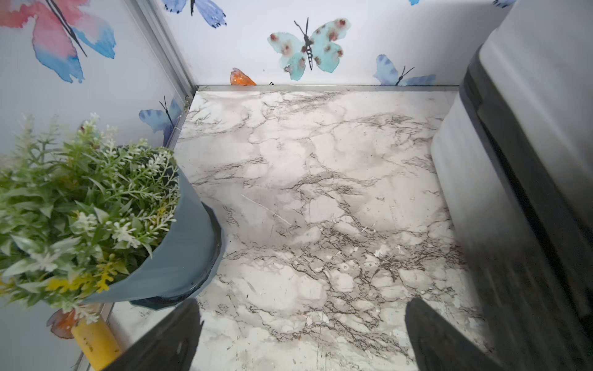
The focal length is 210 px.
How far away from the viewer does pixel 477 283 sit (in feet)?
0.798

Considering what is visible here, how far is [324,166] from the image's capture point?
1.117 feet

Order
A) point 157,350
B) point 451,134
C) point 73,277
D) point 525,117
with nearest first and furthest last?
point 157,350 → point 73,277 → point 525,117 → point 451,134

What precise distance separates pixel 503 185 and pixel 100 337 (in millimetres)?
443

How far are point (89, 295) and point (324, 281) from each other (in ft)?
0.712

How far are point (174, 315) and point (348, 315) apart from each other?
8.61 inches

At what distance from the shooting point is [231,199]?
0.319 metres

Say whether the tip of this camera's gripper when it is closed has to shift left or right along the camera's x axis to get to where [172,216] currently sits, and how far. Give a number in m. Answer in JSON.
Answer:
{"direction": "left", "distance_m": 0.102}

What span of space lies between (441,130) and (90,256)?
41.3 cm

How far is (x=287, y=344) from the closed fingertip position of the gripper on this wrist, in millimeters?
180

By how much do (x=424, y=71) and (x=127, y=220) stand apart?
517mm

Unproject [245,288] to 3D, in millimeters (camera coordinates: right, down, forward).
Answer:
(-67, 117, 261)

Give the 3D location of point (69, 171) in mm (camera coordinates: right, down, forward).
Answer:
(-172, -12, 155)

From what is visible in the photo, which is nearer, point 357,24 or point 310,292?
point 310,292

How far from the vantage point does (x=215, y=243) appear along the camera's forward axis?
0.881 ft

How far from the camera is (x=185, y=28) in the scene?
1.209 ft

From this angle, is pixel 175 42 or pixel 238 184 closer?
pixel 238 184

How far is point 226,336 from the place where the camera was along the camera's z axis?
239mm

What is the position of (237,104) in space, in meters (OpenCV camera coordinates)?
(-0.124, -0.160, 0.421)

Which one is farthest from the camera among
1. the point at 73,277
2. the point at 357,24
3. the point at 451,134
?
the point at 357,24

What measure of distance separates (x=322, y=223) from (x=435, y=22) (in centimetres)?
37.0

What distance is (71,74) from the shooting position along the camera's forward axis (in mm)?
278

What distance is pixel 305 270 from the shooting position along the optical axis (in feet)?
0.883

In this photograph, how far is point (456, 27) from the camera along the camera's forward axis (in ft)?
1.160

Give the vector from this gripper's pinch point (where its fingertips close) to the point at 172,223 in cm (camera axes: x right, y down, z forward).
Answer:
(-10.2, -2.4, 7.3)

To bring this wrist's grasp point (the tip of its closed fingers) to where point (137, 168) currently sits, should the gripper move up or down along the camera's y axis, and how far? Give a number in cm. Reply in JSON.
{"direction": "up", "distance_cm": 6.7}

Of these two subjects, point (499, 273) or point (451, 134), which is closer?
point (499, 273)
